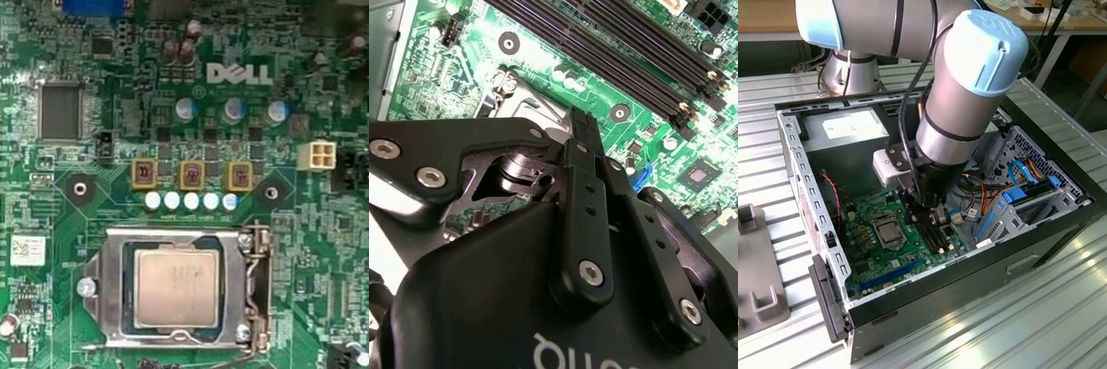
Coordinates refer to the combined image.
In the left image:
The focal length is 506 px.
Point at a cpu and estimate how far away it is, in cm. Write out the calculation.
Location: (177, 288)
Endpoints: (135, 287), (219, 287)
Apparent span = 219 - 135 = 84 px
Actual span: about 3.2 cm
Depth = focal length * actual span / apparent span = 506 * 3.2 / 84 = 19.3 cm
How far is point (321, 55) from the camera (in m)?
0.189
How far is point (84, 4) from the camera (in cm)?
18.5
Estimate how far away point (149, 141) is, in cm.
19.7
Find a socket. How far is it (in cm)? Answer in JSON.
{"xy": [103, 294], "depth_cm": 19.5}
